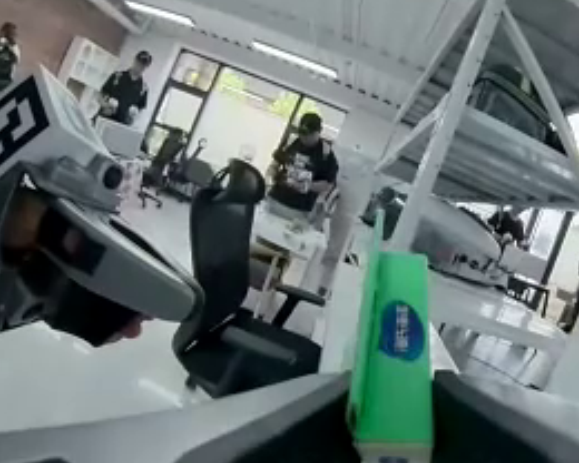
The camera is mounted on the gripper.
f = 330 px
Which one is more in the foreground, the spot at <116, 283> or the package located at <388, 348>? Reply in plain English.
When the spot at <116, 283> and the package located at <388, 348> are compared by distance to the camera, the closer is the package located at <388, 348>.

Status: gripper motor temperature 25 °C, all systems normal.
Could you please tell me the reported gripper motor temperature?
The reported gripper motor temperature is 25 °C.

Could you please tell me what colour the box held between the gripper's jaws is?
The box is green.

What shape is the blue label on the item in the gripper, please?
The blue label is roughly oval.

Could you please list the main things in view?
Box, office chairs, people, shelving, desks, ceiling lights, windows.

